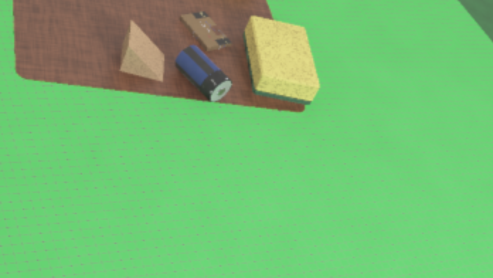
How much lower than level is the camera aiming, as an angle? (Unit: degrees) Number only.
40
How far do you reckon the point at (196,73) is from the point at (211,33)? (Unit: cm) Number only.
10.6
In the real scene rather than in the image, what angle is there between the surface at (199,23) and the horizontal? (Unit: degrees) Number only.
1
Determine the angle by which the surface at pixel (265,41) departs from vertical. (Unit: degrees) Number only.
89
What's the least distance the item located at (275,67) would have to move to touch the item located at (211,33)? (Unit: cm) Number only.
1.9
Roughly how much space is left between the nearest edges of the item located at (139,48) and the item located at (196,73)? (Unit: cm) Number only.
1.3
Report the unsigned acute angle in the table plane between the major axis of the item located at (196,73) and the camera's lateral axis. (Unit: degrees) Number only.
45
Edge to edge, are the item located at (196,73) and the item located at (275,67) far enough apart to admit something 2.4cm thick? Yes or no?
yes
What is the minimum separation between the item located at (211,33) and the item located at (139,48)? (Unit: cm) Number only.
5.6
